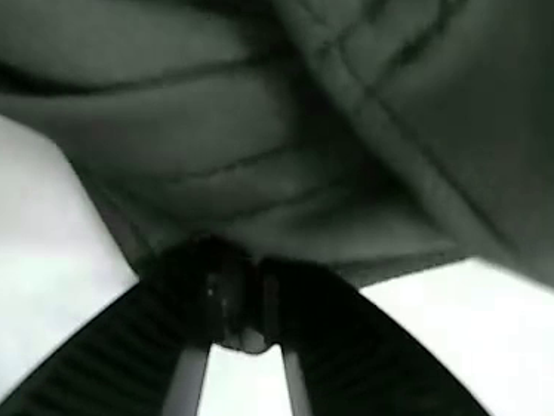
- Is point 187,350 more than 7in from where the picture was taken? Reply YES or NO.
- NO
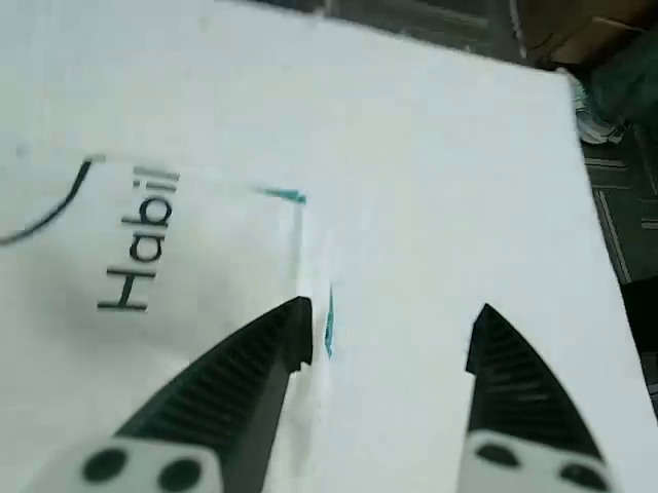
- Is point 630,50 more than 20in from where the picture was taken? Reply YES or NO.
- YES
